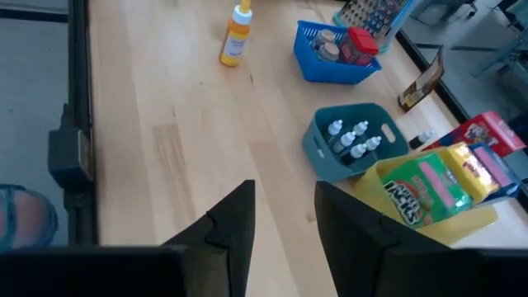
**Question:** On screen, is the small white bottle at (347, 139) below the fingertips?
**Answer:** No.

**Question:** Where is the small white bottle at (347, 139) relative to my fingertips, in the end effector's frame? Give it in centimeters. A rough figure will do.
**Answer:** In the end effector's frame, the offset from the fingertips to the small white bottle at (347, 139) is 12cm to the right, 8cm down and 29cm forward.

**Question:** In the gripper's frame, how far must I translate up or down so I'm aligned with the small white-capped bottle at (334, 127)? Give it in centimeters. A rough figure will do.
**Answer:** For the arm to point straight at the small white-capped bottle at (334, 127), its up/down shift in the tool frame is 6cm down.

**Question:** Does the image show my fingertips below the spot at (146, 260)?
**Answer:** No.

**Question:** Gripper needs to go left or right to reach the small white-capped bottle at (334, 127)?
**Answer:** right

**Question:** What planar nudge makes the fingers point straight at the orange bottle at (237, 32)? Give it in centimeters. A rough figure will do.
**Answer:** Move the gripper 5cm to the left and 8cm up.

